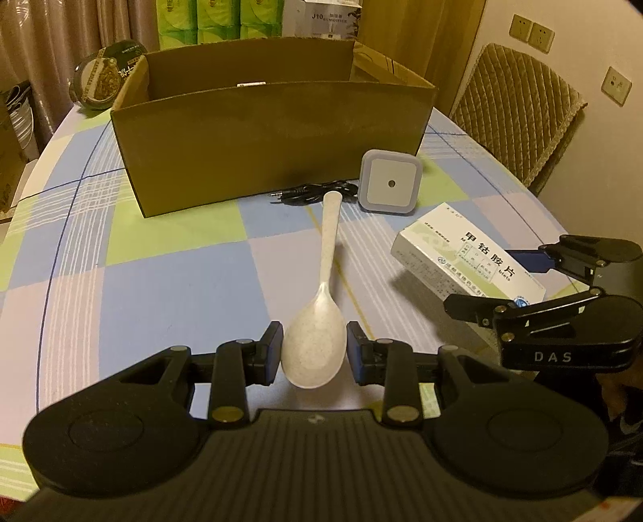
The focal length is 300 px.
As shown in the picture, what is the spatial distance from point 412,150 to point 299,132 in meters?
0.16

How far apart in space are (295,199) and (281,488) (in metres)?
0.29

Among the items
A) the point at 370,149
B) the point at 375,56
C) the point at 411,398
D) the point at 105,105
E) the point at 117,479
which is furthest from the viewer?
the point at 105,105

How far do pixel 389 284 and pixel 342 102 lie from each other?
17.4 cm

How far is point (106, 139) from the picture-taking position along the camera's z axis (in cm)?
36.8

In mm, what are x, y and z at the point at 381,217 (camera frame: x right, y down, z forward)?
(69, -44, 314)

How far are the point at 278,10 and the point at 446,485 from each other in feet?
2.10

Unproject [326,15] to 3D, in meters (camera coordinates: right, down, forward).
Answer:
(0.021, -0.524, 0.495)

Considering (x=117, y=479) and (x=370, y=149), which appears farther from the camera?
(x=370, y=149)

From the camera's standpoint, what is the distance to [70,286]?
0.21 m

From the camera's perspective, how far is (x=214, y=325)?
21.7cm

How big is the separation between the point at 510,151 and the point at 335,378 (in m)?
0.91

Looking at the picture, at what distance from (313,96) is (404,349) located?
0.755 ft

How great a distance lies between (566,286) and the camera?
0.938ft

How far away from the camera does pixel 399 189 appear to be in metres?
0.30

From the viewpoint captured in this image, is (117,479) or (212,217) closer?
(117,479)

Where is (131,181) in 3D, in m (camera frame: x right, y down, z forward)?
(-0.174, -0.072, 0.238)

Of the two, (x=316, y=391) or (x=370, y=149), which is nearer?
(x=316, y=391)

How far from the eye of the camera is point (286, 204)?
0.31 metres

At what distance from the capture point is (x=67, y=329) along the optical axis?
189 millimetres

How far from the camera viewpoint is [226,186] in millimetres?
287

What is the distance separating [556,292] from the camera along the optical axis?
279 mm

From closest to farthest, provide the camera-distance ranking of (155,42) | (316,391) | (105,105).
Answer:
(316,391) → (105,105) → (155,42)
